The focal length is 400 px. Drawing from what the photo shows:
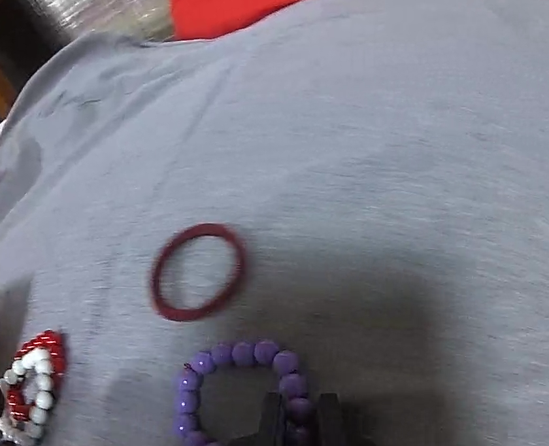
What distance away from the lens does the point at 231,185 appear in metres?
0.23

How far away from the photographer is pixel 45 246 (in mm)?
308

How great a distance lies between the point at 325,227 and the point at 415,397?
85 millimetres

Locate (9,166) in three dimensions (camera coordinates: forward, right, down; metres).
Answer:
(0.488, -0.380, -0.100)

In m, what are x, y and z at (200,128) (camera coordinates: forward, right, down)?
(0.306, -0.058, -0.075)

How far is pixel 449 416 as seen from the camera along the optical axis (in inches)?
4.01

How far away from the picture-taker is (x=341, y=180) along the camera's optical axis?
19.1 cm

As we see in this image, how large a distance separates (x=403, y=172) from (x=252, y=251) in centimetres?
7.9

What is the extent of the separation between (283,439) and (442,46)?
0.28m

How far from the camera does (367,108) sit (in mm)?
228

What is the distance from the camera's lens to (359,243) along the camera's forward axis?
0.16 metres

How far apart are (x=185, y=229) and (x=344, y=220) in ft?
0.28

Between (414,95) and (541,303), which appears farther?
(414,95)

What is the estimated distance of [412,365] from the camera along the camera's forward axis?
0.12m

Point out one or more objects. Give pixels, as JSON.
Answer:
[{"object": "purple bead bracelet", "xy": [223, 363]}]

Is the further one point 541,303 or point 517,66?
point 517,66

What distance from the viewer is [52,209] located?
1.185 ft

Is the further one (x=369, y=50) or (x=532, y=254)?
(x=369, y=50)
